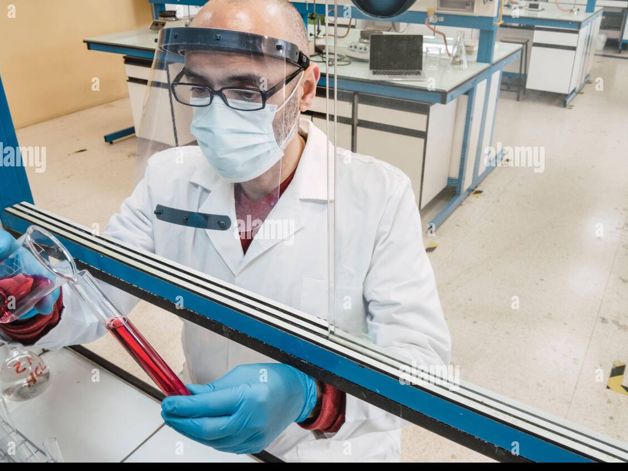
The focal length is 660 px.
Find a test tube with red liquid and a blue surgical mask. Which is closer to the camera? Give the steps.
Test tube with red liquid: pixel (128, 336), depth ≈ 77.5 cm
Blue surgical mask: pixel (239, 138), depth ≈ 85.8 cm
Compare the depths: 77.5 < 85.8
Answer: test tube with red liquid
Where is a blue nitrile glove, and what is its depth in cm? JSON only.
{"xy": [242, 406], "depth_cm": 74.8}
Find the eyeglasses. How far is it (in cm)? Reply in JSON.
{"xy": [225, 94], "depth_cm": 82.6}
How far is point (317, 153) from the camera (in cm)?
96.4
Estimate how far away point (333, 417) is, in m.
0.842
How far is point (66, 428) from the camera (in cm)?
107.7
